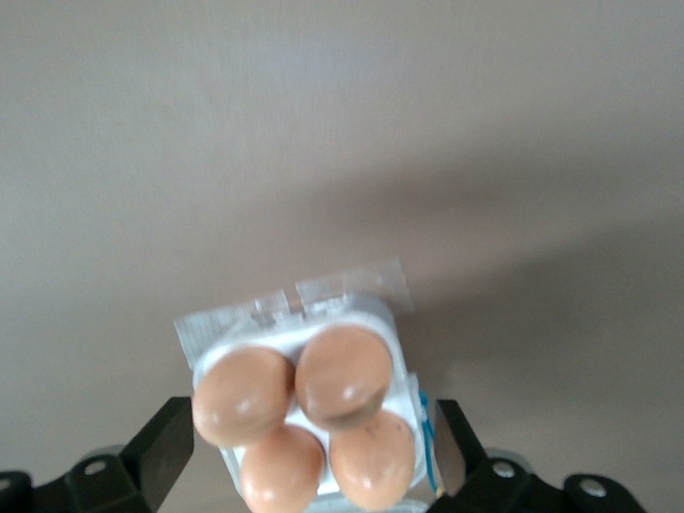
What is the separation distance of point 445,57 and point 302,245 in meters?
0.112

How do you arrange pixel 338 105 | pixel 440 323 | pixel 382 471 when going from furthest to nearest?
pixel 440 323
pixel 338 105
pixel 382 471

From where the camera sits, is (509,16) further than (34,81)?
No

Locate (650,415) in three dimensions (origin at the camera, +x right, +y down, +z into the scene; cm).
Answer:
(16.5, 8.5, 22.2)

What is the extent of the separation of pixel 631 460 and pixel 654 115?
18.4 centimetres

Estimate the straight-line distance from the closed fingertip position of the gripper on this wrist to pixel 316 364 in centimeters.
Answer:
1.9

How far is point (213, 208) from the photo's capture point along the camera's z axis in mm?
215

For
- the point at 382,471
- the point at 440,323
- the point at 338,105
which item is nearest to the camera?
the point at 382,471

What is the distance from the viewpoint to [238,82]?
0.650ft

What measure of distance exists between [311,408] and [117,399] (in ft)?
0.525

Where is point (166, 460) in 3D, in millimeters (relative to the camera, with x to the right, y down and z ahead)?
(-55, 62, 127)

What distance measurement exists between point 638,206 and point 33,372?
1.143 ft

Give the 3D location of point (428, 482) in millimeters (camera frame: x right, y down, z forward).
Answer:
(50, 136, 248)

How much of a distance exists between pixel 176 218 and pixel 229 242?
3.0cm

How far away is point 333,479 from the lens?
0.191 meters

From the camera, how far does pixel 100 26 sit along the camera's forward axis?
0.648 ft

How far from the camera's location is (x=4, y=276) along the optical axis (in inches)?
9.27

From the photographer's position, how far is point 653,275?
20.3 cm

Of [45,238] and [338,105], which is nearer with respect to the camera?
[338,105]

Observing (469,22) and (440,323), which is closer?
(469,22)

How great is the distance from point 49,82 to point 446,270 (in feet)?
0.728

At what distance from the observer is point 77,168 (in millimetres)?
216

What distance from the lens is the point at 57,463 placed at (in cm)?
26.6

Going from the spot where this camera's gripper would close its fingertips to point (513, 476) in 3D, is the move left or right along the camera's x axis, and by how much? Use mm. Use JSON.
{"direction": "right", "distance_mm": 52}

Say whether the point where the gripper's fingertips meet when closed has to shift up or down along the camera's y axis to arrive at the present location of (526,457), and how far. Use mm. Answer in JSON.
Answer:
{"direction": "down", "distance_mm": 55}

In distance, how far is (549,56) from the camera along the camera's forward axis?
0.183 m

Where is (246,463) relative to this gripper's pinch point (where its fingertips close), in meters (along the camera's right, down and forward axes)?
(-0.031, 0.027, 0.009)
